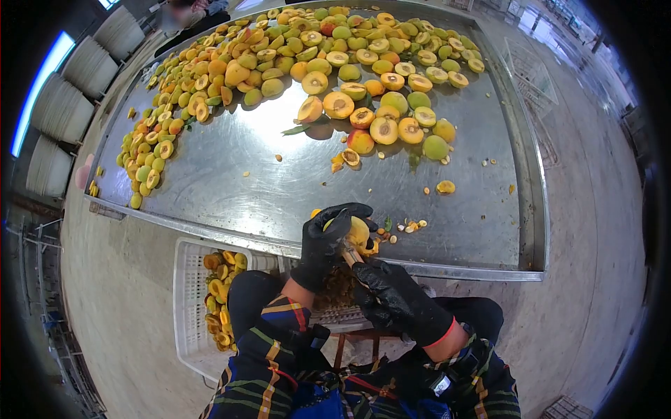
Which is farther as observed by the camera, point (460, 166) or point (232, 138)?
point (232, 138)

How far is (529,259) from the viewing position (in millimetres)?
350

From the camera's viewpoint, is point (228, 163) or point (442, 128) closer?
point (442, 128)

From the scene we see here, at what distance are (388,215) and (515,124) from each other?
511mm

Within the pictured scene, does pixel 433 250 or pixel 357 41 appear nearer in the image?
pixel 433 250

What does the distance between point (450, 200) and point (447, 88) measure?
0.346 meters

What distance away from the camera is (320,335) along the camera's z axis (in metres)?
0.324

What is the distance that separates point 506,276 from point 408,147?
0.355 m

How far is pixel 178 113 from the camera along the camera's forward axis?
0.622m

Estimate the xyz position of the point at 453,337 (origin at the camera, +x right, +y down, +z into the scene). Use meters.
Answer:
(0.154, 0.155, 0.211)

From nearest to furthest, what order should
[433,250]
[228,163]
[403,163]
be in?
1. [433,250]
2. [403,163]
3. [228,163]

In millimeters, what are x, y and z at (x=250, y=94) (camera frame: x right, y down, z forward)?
(-250, -368, 531)

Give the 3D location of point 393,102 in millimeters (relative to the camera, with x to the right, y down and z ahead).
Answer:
(140, -267, 436)

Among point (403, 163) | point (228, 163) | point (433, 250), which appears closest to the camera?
point (433, 250)

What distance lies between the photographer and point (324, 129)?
0.487m

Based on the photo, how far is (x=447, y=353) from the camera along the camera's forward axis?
0.210 metres

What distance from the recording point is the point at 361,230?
29.9 centimetres

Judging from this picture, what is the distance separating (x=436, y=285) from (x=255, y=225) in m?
0.675

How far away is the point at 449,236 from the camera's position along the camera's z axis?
15.61 inches

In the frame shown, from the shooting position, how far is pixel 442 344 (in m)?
0.213

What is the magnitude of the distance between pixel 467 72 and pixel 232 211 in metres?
0.820

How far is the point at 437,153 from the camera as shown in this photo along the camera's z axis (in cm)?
41.8

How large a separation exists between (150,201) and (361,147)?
70.7cm
